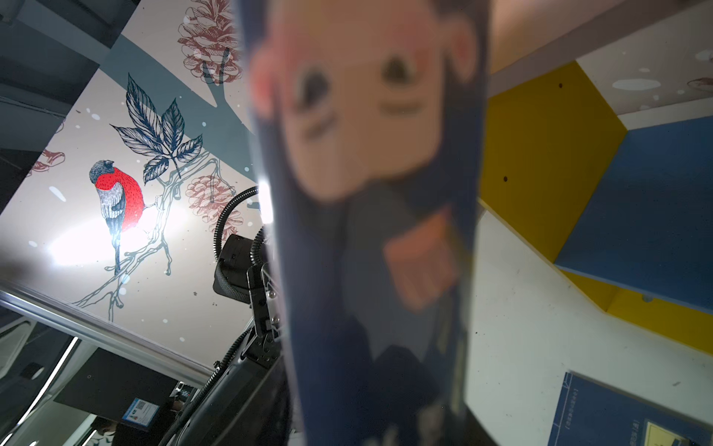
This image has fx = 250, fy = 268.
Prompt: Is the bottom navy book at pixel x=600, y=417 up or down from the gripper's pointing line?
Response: down

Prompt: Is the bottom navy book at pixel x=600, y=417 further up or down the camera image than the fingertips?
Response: down

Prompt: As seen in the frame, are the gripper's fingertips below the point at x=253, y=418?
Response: no

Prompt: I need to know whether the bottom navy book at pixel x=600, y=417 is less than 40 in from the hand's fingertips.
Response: yes

